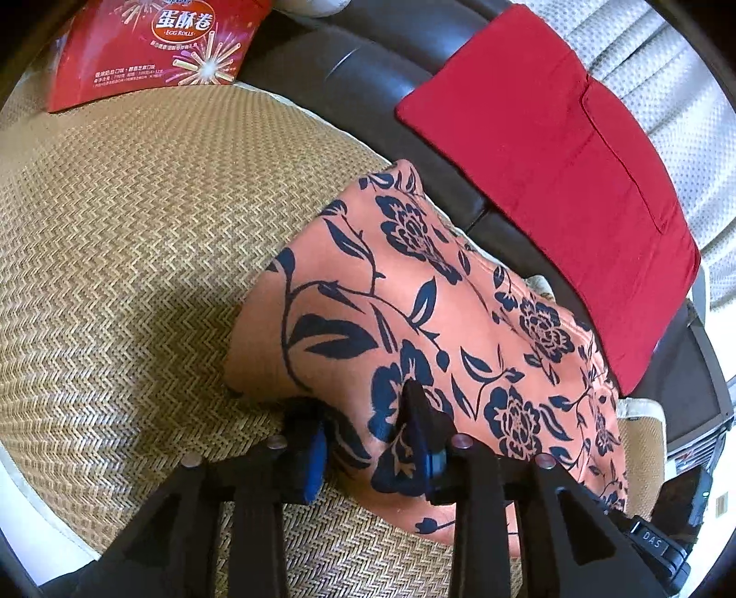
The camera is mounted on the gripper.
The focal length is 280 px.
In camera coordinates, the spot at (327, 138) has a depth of 10.9 inches.
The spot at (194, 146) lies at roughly 6.5 inches from the camera.
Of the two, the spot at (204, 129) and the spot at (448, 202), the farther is the spot at (448, 202).
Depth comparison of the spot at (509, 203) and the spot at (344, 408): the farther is the spot at (509, 203).
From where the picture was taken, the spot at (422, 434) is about 3.2 inches away.
